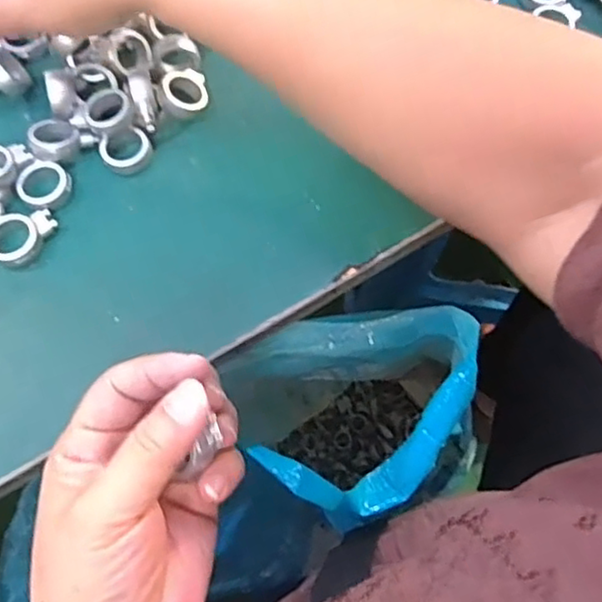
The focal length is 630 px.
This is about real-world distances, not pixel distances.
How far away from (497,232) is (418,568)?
0.13 metres

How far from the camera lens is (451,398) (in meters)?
0.38

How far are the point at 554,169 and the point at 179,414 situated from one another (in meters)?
0.16

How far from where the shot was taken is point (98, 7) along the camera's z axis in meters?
0.28

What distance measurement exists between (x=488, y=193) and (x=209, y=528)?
0.18m

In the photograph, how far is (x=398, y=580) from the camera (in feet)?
0.79

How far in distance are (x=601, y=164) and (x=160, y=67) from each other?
0.816 ft

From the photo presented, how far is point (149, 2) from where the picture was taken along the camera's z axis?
10.61 inches

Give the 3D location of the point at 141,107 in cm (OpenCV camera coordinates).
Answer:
(-8.3, -10.3, 32.6)

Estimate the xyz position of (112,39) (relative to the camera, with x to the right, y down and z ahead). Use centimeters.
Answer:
(-10.4, -14.6, 34.1)

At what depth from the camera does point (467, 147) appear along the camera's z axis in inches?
8.69

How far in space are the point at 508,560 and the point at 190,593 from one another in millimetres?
119

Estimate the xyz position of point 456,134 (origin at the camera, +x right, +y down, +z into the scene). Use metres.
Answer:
(0.056, -0.061, 0.221)

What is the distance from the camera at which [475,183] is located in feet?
0.75

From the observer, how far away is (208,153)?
345 millimetres

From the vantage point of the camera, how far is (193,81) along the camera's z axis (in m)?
0.34

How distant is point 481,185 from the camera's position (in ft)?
0.74
